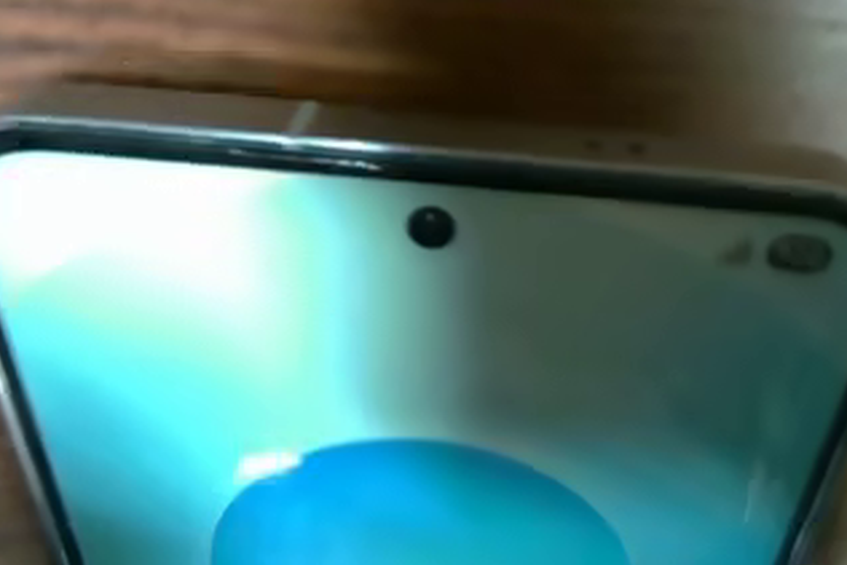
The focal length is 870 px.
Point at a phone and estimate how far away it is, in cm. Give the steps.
Location: (435, 373)
Edges: (15, 433), (820, 495)
Span in pixels = √((820 − 15)² + (495 − 433)²) = 807 px
True span ≈ 7.1 cm
Distance = focal length × true span ÷ span in pixels = 870 × 7.1 ÷ 807 = 7.7 cm
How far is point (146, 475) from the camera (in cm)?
7.6
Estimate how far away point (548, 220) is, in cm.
6.3
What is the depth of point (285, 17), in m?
0.07
